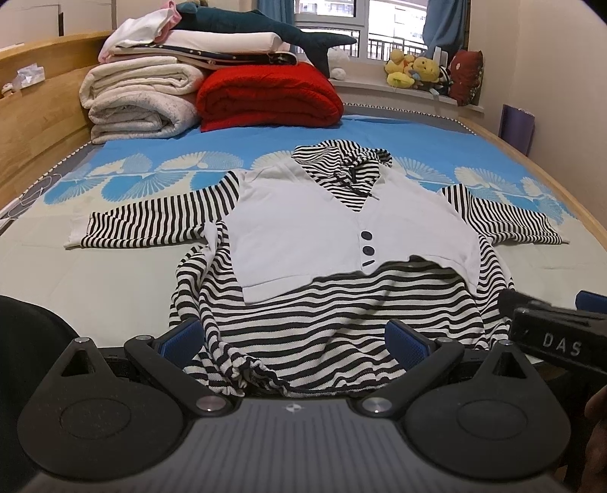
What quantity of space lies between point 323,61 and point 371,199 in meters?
0.885

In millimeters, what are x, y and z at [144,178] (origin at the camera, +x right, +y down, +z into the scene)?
(-411, -205, 660)

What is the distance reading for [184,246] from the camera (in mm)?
423

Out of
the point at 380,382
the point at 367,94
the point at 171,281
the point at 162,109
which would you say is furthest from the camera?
the point at 367,94

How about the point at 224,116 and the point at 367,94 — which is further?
the point at 367,94

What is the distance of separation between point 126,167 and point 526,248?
3.510ft

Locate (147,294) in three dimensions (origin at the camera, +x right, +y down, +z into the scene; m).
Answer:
(-0.202, 0.055, 0.341)

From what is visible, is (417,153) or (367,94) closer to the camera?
(417,153)

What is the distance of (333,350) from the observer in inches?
10.82

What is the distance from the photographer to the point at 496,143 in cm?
102.1

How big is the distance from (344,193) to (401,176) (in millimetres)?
181

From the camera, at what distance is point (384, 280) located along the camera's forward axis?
1.150 feet

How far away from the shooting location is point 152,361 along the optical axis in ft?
0.242

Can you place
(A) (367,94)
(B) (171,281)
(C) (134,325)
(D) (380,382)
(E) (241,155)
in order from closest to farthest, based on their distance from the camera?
(D) (380,382)
(C) (134,325)
(B) (171,281)
(E) (241,155)
(A) (367,94)

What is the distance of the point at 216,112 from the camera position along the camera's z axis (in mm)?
953

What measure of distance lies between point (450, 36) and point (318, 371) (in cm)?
242.4

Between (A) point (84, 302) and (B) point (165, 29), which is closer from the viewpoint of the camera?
(A) point (84, 302)

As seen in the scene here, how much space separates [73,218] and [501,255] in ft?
2.976

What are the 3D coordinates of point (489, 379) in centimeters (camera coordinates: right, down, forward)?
(5.4, 3.5, 6.0)

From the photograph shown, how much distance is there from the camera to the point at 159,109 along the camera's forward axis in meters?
0.880

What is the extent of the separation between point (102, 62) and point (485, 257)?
150.1 centimetres

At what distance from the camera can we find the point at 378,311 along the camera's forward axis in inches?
12.64

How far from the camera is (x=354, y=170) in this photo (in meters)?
0.635
